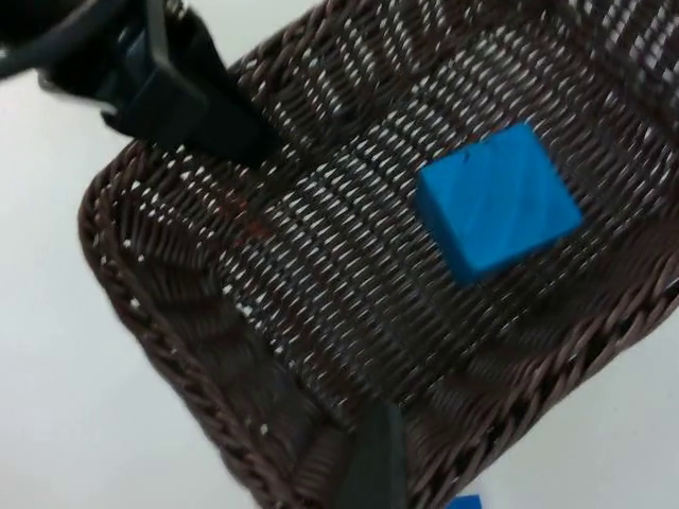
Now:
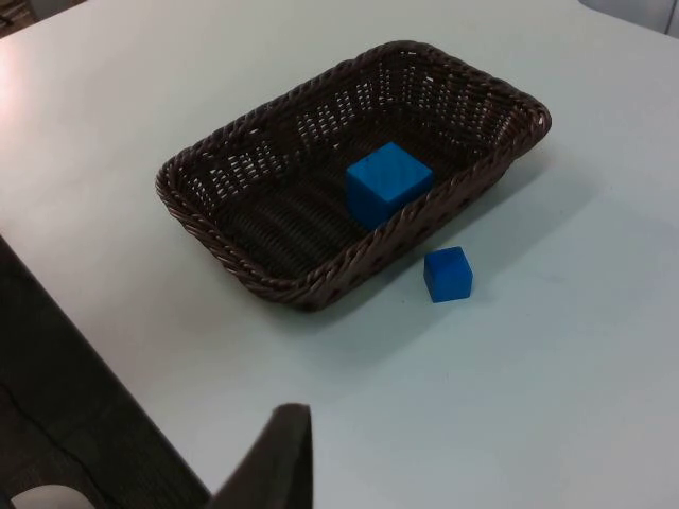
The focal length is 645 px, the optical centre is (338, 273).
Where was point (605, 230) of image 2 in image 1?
[669, 447]
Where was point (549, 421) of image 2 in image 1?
out of view
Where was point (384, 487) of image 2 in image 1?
out of view
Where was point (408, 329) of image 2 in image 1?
out of view
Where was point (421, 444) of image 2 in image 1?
out of view
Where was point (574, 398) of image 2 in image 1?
out of view
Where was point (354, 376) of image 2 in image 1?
out of view
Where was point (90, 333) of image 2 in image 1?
out of view
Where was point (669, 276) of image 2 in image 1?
out of view
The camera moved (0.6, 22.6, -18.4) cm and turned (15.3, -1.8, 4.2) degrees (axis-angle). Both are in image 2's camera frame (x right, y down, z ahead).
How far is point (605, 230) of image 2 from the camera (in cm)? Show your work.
Same point in image 1: (669, 447)
Lens distortion: small
Without the rotation = (669, 447) rotated by (-15.3, 1.8, -4.2) degrees = (755, 626)
Parallax in y = 626 − 230 = 396 px
Pixels from centre = 626 − 273 = 353 px
Depth = (focal length × move down − pixels from centre × move ahead) ÷ parallax = (645 × 22.6 − 353 × (-18.4)) ÷ 396 = (14577 − (-6495.2)) ÷ 396 = 21072.2 ÷ 396 = 53.2 cm
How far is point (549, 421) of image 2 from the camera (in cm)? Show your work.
Same point in image 1: out of view, so can't triangulate
Depth by eye ≈ 42.7 cm
